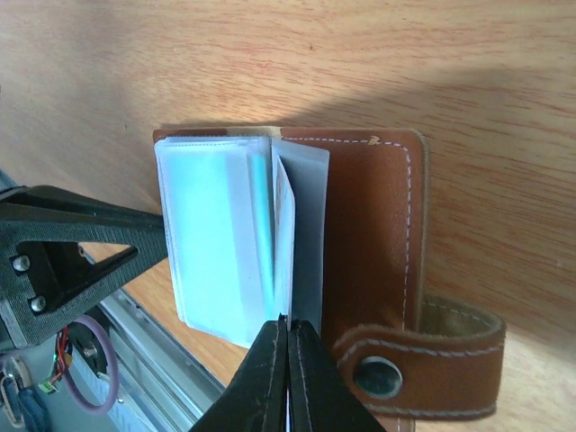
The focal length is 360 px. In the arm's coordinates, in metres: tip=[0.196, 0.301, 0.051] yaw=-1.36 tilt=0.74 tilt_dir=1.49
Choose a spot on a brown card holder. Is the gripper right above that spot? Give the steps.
Brown card holder: at (441, 344)
Spot straight below the gripper: (331, 309)
Gap right in the picture ≈ 0.036 m
Gap up in the picture ≈ 0.009 m (measured in the arm's xy plane; from this camera angle, the point appears below the landing spot)
Picture right, in the arm's axes = (cos(yaw), sin(yaw)) = (cos(-1.36), sin(-1.36)) = (0.209, -0.978)
Picture up, in the arm's axes = (-sin(yaw), cos(yaw)) = (0.978, 0.209)
Move = gap right × picture right + gap up × picture up = 0.036 × (0.209, -0.978) + 0.009 × (0.978, 0.209) = (0.016, -0.033) m
New position = tip + move = (0.196, 0.301) + (0.016, -0.033) = (0.212, 0.268) m
Distance to move = √(0.016² + (-0.033)²) = 0.037 m
Lined up (within 0.02 m)? 0.037 ≥ 0.02, so no
